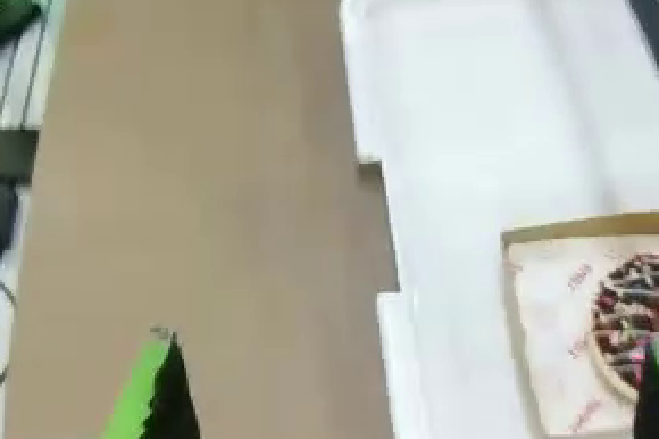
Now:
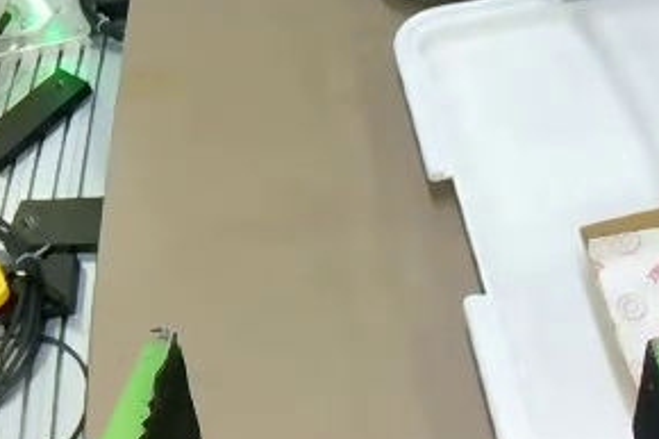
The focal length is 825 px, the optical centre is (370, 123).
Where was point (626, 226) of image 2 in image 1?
[548, 234]
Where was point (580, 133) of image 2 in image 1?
[519, 123]
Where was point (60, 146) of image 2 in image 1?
[7, 69]
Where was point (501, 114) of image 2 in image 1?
[440, 95]
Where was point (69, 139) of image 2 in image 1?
[16, 62]
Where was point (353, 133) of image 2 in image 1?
[289, 99]
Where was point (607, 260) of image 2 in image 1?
[527, 262]
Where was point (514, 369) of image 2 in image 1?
[419, 375]
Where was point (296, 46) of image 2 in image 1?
out of view
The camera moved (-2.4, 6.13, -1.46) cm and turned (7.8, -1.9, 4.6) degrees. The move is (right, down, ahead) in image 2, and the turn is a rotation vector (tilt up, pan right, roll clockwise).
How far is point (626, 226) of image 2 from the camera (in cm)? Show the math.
Match in image 1: (548, 234)
Lens distortion: too large to triangulate
Estimated depth ≈ 48.9 cm
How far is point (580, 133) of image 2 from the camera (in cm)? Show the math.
Match in image 1: (519, 123)
Lens distortion: small
Without the rotation = (519, 123) rotated by (-7.8, 1.9, -4.6) degrees = (553, 223)
Parallax in y = 223 - 133 = 90 px
Pixels from centre = 223 - 123 = 100 px
Depth = (focal length × move down - pixels from centre × move ahead) / parallax = (825 × 6.13 - 100 × (-1.46)) / 90 = (5057.25 - (-146)) / 90 = 5203.25 / 90 = 57.8 cm
